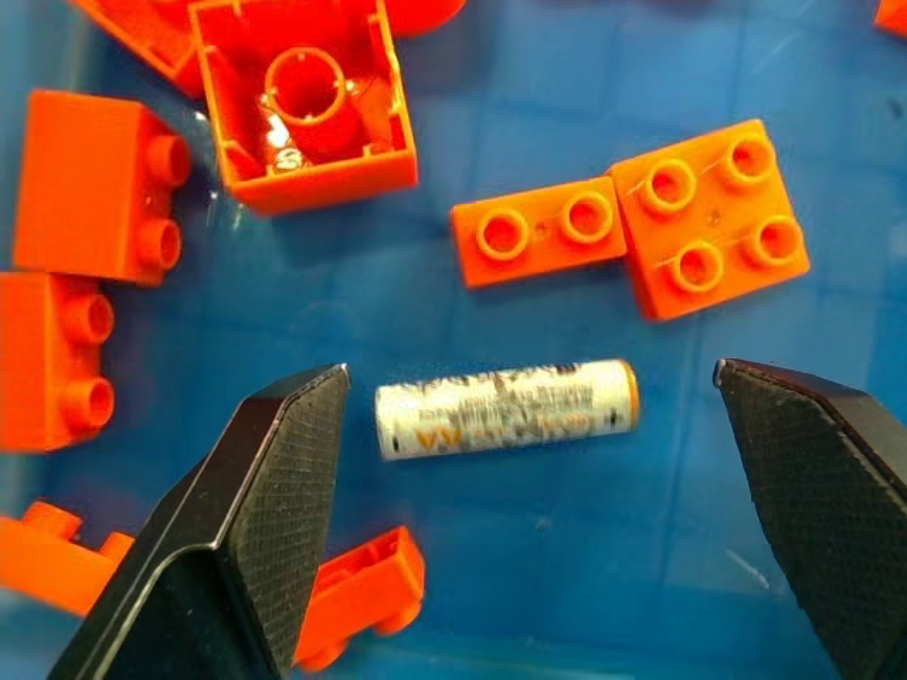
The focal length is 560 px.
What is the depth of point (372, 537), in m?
0.111
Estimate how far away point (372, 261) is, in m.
0.112
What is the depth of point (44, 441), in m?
0.092
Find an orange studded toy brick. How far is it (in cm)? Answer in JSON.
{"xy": [710, 223], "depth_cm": 10.7}
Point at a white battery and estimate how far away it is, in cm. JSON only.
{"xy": [502, 410], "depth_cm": 10.6}
